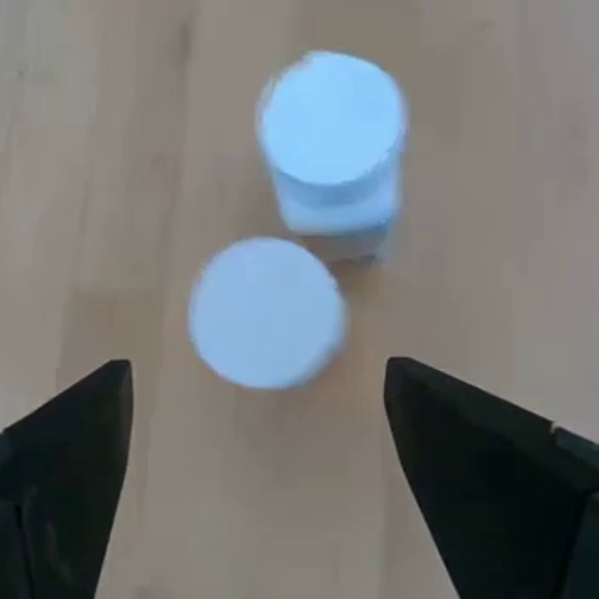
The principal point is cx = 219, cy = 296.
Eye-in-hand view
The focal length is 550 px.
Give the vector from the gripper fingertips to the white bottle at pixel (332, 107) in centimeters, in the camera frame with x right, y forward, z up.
(2.0, 3.9, 6.9)
